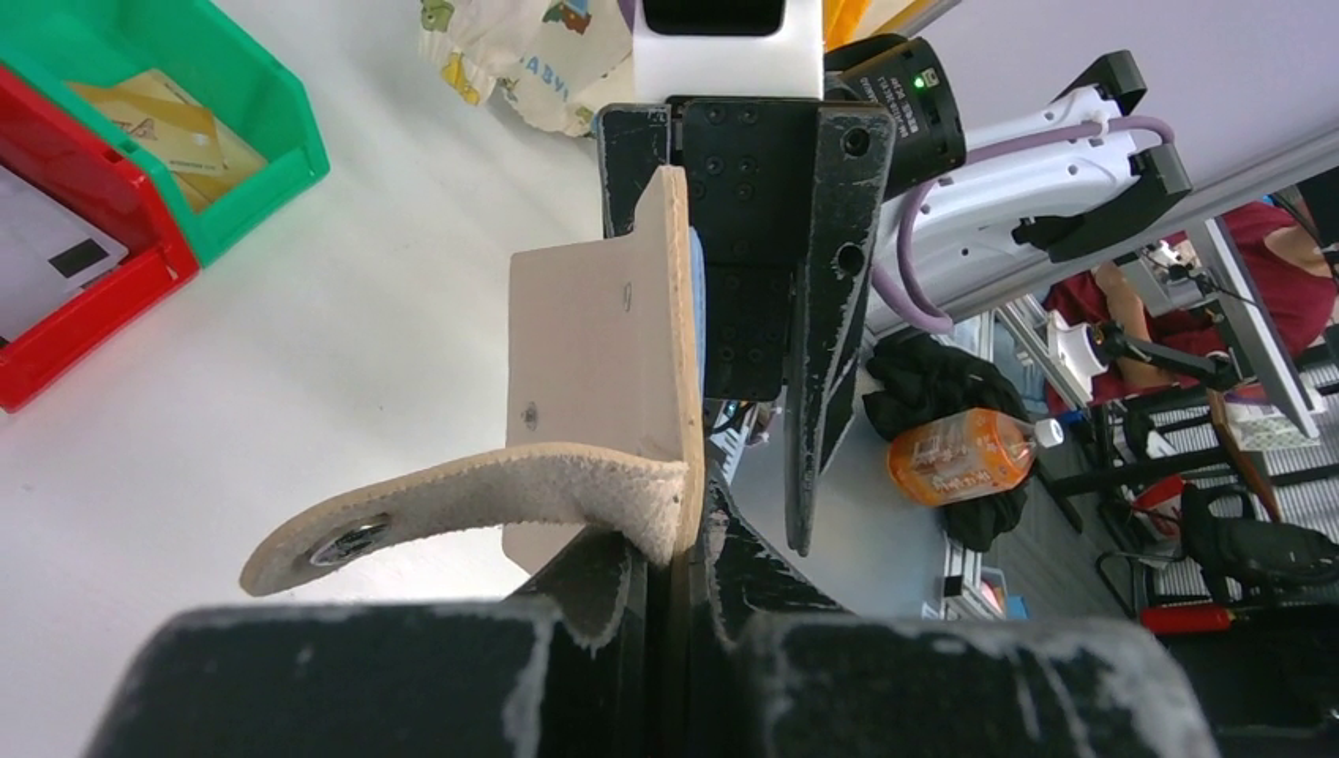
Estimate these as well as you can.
- The orange bottle — how wide is it in reality?
A. 0.192 m
B. 0.106 m
- B
- how far apart the green bin near (x=71, y=40) and the orange bottle near (x=960, y=458)
A. 1.555 m
B. 2.756 m
C. 4.885 m
D. 0.877 m
- D
- How long would the orange bottle be if I held it up to a ruler?
A. 0.205 m
B. 0.099 m
C. 0.143 m
- A
